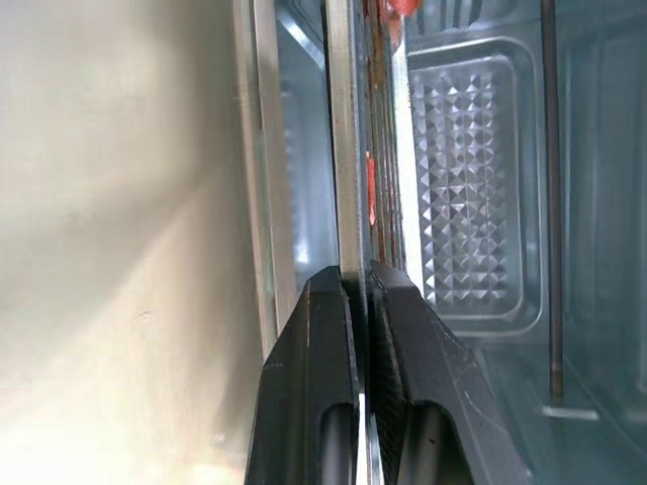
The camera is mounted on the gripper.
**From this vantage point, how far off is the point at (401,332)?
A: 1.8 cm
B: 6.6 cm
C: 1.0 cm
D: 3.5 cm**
B: 6.6 cm

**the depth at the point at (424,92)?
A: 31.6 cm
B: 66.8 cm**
A: 31.6 cm

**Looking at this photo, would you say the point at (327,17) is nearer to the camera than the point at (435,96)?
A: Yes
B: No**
A: Yes

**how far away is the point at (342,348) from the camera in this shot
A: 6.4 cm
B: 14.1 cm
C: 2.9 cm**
A: 6.4 cm

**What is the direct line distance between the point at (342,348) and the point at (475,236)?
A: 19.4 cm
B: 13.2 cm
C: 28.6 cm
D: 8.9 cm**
C: 28.6 cm

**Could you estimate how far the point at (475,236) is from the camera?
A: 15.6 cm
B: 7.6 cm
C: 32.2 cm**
C: 32.2 cm

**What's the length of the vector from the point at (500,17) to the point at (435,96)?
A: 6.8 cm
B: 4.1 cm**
A: 6.8 cm

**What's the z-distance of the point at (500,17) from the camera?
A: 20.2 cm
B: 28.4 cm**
B: 28.4 cm

